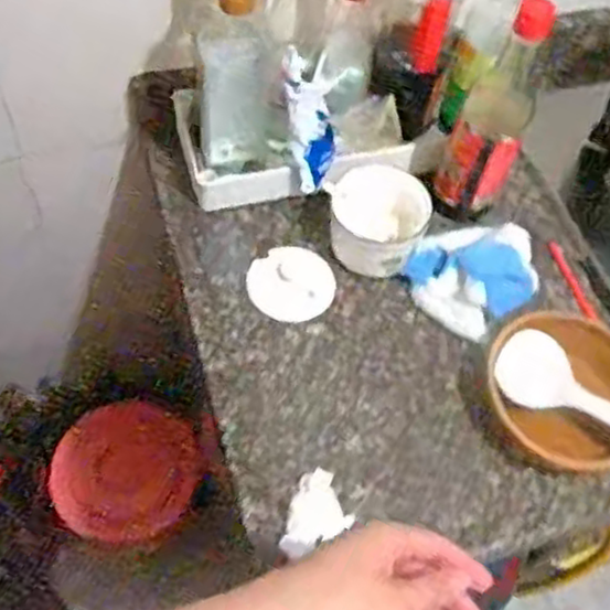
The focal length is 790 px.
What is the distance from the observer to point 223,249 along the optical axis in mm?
791

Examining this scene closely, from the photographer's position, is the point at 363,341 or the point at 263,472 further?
the point at 363,341

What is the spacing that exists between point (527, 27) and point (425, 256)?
0.24 meters

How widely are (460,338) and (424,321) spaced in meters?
0.04

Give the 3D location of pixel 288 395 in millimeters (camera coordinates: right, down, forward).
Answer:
(-15, 81, 714)

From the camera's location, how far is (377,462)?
2.260 ft

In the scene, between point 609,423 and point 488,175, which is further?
point 488,175

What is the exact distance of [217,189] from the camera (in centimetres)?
78.0

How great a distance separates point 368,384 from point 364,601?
1.011ft

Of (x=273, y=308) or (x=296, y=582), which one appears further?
(x=273, y=308)

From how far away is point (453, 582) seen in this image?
18.14 inches

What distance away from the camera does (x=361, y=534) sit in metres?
0.45

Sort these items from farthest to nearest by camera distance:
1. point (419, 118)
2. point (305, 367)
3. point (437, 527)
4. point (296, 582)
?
point (419, 118), point (305, 367), point (437, 527), point (296, 582)

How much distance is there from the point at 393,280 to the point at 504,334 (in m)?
0.12

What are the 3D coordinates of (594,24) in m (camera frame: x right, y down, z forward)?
(0.344, -0.334, 0.928)

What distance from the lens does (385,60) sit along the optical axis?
0.80m

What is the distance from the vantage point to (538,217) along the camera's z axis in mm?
848

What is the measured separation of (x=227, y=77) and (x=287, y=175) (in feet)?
0.39

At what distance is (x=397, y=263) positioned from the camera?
0.74m

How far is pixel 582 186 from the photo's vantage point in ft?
2.96

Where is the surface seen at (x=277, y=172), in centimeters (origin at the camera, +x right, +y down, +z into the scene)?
(-2.8, -13.5, 79.4)

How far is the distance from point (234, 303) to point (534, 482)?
1.034ft

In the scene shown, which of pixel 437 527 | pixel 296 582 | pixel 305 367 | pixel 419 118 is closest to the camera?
pixel 296 582
